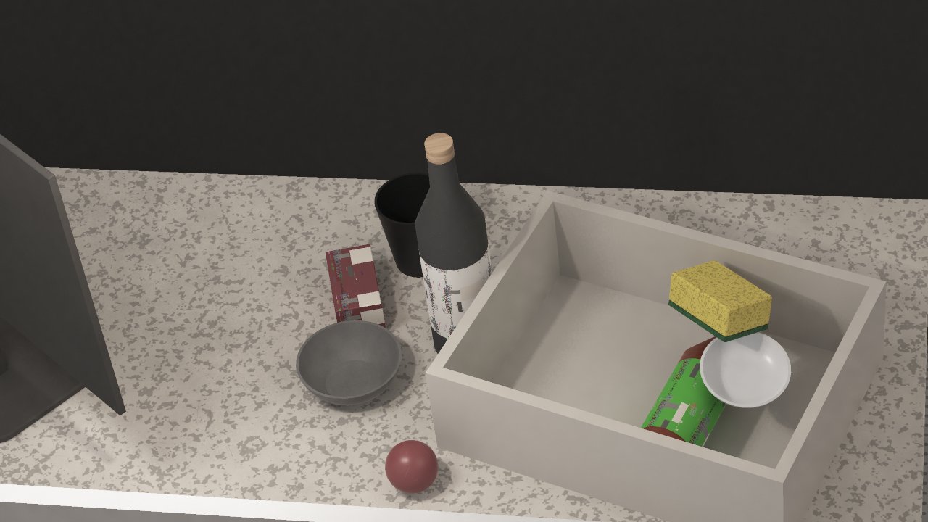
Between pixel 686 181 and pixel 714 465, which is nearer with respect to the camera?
pixel 714 465

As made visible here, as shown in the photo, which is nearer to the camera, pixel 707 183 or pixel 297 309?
pixel 297 309

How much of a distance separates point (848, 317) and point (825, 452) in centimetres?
17.3

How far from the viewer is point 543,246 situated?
2.635m

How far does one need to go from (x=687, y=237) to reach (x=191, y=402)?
23.02 inches

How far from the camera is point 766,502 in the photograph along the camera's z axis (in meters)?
2.338

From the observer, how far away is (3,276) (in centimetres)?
249.8

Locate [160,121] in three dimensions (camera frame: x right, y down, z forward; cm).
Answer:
(-41.0, -18.9, 315.7)

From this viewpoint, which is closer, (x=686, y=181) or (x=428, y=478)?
(x=428, y=478)

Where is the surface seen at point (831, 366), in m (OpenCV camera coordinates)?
(0.378, 0.109, 2.407)

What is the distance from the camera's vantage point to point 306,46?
118.91 inches

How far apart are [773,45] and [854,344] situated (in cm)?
58.7

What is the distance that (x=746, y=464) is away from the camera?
2.326m

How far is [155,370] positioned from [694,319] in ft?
2.046

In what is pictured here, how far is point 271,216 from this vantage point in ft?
9.288

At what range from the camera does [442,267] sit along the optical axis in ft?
8.264

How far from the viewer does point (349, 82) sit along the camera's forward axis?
3052 millimetres
